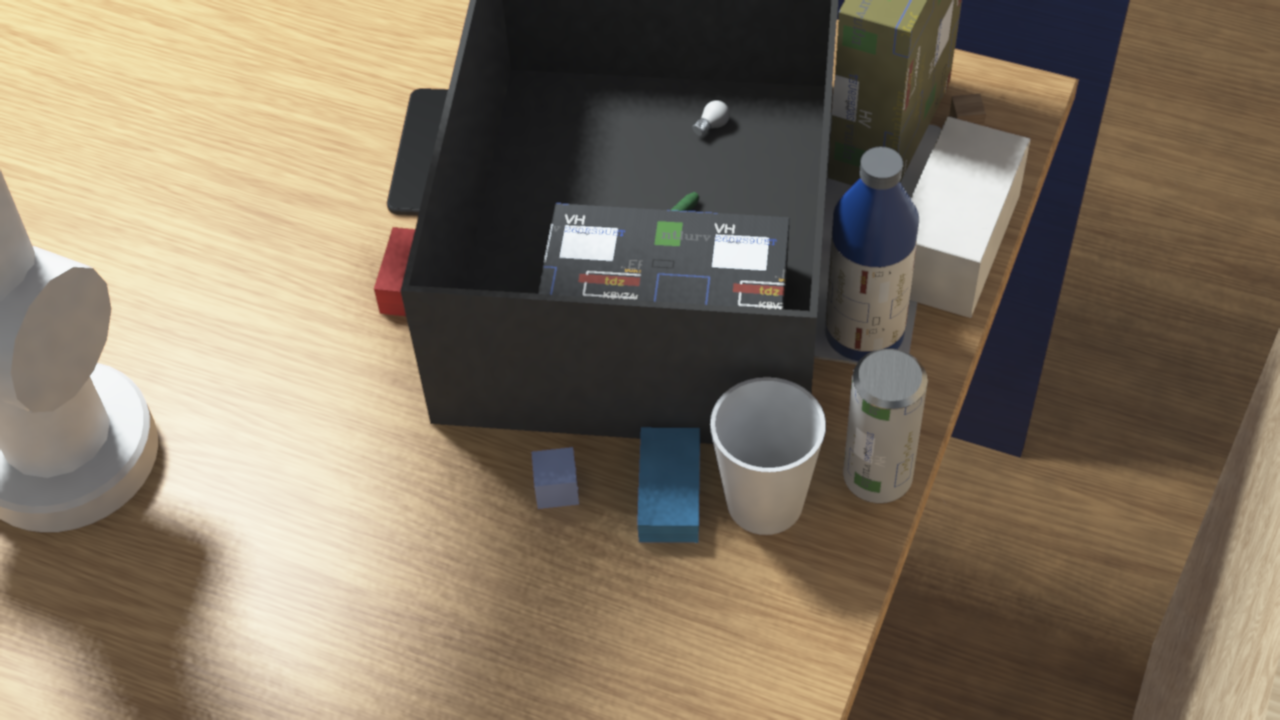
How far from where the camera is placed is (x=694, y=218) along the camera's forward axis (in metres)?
1.50

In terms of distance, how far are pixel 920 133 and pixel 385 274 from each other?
481mm

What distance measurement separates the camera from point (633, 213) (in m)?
1.51

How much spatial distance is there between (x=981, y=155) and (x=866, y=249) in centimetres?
20.0

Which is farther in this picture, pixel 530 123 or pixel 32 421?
pixel 530 123

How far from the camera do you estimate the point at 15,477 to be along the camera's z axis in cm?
140.6

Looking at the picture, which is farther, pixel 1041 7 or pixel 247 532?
pixel 1041 7

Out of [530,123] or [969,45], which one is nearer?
[530,123]

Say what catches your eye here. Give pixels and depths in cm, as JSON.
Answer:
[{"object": "cup", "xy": [767, 439], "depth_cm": 139.4}, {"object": "box", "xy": [888, 78], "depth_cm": 147.6}]

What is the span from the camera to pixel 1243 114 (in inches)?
114.81

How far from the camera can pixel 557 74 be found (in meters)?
1.69

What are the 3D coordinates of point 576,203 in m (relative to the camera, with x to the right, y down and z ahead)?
(-0.055, -0.136, 1.593)

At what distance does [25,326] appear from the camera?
49.09 inches

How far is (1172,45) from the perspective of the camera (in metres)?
3.01

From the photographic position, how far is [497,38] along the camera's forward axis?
63.56 inches

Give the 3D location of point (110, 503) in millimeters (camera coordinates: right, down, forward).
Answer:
(-407, 110, 1412)

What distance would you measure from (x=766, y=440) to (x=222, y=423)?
17.20 inches

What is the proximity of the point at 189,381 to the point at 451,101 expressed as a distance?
12.44 inches
